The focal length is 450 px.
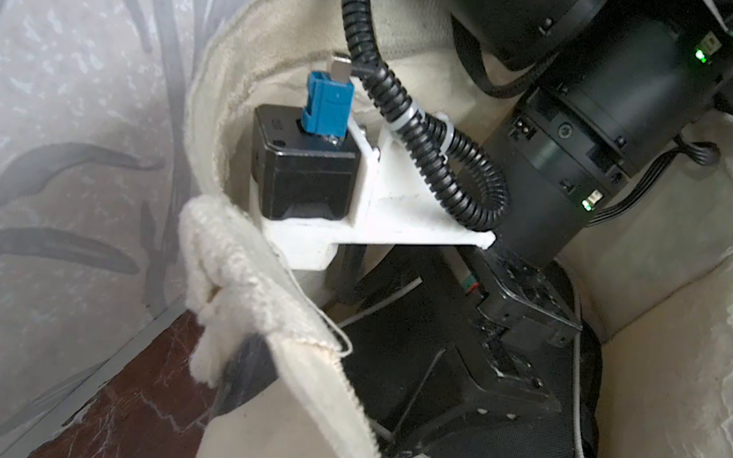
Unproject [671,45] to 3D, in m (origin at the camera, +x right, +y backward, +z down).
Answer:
(0.110, -0.162, -0.061)

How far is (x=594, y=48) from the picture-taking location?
0.173 metres

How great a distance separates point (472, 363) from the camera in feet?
0.536

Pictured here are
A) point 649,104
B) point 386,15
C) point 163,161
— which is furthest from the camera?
point 163,161

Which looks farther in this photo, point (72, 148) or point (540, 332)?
point (72, 148)

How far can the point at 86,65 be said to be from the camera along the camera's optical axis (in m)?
0.334

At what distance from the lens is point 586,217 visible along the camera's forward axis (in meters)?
0.185

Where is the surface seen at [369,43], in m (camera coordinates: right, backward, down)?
(0.002, -0.145, -0.053)

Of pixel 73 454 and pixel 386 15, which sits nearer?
pixel 386 15

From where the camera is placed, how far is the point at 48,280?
36.6 cm

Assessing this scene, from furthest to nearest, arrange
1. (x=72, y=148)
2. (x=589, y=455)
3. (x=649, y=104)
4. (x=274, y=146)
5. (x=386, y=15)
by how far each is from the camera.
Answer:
(x=72, y=148)
(x=589, y=455)
(x=386, y=15)
(x=649, y=104)
(x=274, y=146)

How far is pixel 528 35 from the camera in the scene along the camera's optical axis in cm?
16.2

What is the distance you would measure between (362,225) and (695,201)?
20.3 centimetres

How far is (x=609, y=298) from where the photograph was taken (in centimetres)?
28.9

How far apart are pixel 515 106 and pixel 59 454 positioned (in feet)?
1.362

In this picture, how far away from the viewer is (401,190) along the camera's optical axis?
17.5 centimetres

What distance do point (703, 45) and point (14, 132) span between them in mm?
379

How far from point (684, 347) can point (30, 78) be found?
0.427 metres

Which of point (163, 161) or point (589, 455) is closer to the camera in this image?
point (589, 455)

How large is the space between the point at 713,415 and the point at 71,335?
18.49 inches

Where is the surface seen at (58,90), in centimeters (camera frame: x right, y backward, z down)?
(-20.4, -32.5, -8.5)

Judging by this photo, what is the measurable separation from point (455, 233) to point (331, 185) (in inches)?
2.13

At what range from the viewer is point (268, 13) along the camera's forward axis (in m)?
0.169
